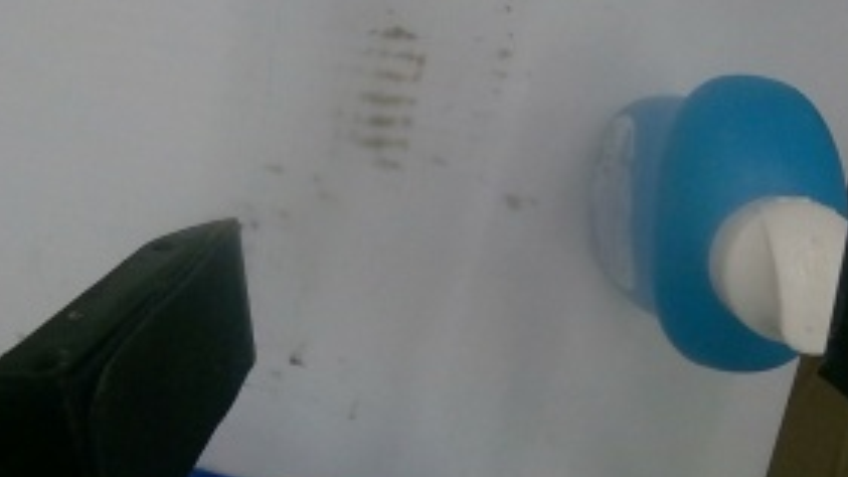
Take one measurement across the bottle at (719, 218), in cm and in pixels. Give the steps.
Real size ≈ 8.2 cm
Opposite edges: (719, 76), (719, 369)
Size in pixels = 369 − 76 = 293 px
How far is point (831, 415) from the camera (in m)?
0.475
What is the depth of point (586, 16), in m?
0.328
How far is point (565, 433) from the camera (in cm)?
34.7
